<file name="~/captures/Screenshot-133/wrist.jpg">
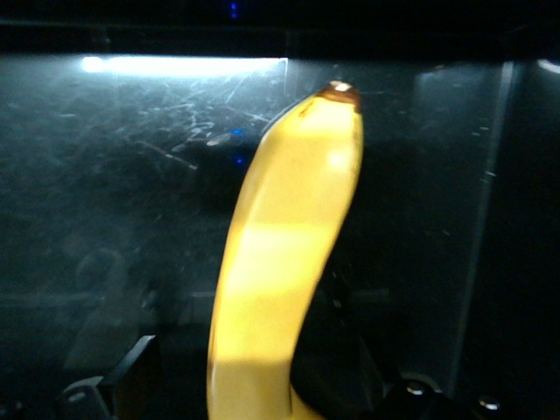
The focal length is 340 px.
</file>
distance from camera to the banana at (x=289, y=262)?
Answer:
114 mm, roughly.
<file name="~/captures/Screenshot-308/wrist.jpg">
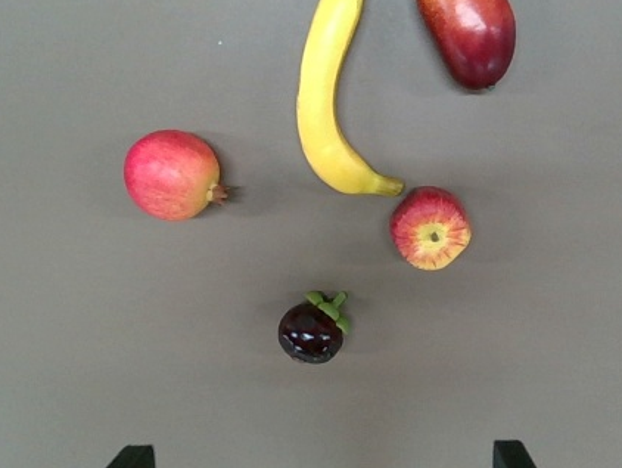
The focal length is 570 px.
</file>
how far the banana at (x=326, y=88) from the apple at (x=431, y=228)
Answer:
144 mm
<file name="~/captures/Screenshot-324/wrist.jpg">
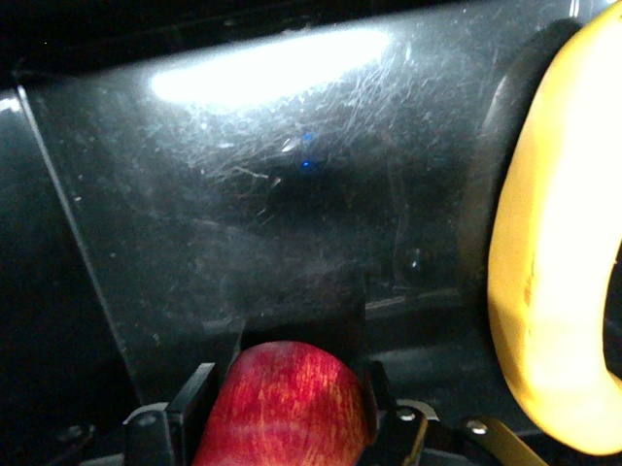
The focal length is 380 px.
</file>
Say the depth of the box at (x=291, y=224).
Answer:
The camera is 166 mm from the box at (x=291, y=224).
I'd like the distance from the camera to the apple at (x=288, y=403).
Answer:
Looks like 124 mm.
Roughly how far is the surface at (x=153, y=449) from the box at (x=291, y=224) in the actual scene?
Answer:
About 98 mm.
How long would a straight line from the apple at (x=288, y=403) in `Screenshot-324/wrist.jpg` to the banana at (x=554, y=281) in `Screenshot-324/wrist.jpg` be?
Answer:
Close to 102 mm.
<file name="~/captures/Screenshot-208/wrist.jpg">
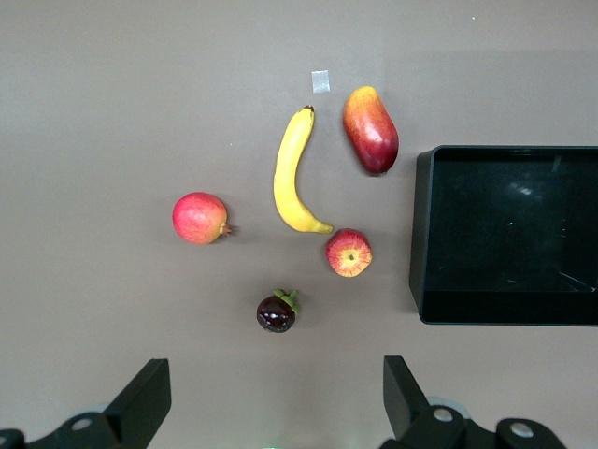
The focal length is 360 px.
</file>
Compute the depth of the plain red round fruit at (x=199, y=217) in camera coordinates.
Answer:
Around 512 mm.
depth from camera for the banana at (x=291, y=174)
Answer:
Looks like 527 mm.
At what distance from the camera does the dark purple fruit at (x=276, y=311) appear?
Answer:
556 mm.
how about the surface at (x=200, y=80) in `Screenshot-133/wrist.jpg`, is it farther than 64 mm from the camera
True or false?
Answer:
True
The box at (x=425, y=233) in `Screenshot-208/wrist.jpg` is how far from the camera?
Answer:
Looks like 483 mm.
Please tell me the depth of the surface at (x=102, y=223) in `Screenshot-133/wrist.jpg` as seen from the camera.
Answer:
Approximately 141 mm.
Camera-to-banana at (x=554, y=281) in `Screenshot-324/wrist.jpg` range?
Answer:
Approximately 132 mm.
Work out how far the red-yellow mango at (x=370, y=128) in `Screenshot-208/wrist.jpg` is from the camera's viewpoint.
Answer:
Depth: 488 mm.
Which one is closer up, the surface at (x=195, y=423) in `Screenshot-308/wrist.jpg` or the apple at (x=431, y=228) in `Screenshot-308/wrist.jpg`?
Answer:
Should be the apple at (x=431, y=228) in `Screenshot-308/wrist.jpg`.
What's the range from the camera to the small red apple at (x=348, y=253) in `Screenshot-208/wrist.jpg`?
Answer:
It's about 522 mm away.
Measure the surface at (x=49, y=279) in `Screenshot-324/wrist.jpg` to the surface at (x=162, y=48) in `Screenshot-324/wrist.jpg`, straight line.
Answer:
About 103 mm apart.
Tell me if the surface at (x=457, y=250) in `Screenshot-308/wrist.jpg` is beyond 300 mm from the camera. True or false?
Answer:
True
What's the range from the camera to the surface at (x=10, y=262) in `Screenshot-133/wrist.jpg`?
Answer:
142 mm or so.
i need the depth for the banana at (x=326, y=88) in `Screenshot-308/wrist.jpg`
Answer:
That's 471 mm.
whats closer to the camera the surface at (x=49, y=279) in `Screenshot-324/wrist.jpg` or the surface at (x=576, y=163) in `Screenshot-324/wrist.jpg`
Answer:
The surface at (x=576, y=163) in `Screenshot-324/wrist.jpg`.
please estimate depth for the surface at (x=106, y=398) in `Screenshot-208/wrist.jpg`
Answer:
Somewhere near 664 mm.
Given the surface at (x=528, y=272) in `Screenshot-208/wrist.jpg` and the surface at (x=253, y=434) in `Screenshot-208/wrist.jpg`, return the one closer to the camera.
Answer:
Pretty sure it's the surface at (x=528, y=272) in `Screenshot-208/wrist.jpg`.
